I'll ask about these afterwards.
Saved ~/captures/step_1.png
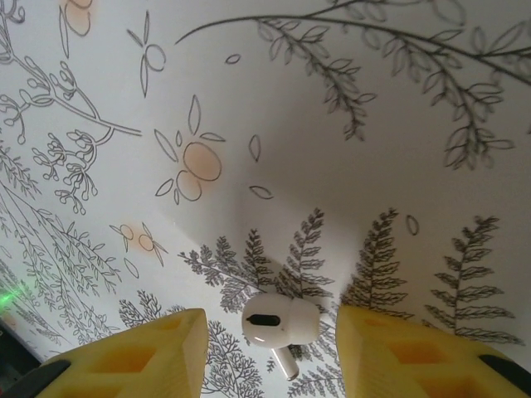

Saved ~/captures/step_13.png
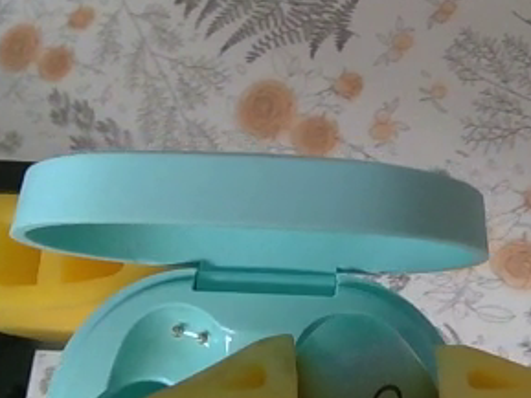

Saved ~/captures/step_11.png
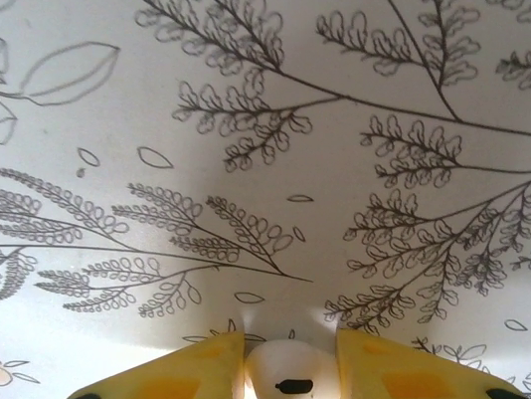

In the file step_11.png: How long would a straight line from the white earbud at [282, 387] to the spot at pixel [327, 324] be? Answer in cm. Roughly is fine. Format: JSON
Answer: {"result_cm": 2}
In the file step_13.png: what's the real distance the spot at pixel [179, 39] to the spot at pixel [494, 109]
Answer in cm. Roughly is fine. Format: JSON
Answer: {"result_cm": 23}
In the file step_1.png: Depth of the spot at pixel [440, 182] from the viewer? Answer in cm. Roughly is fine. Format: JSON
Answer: {"result_cm": 7}
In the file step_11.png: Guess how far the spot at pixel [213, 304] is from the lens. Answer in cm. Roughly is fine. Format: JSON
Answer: {"result_cm": 9}
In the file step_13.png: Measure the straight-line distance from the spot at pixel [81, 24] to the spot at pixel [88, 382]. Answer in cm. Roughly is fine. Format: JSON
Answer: {"result_cm": 48}
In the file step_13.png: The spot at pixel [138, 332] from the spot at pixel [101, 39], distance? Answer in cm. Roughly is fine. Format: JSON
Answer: {"result_cm": 46}
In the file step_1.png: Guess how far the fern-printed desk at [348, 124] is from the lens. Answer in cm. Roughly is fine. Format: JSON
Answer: {"result_cm": 7}
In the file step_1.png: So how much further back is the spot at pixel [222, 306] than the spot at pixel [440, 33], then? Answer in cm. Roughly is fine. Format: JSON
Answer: {"result_cm": 5}
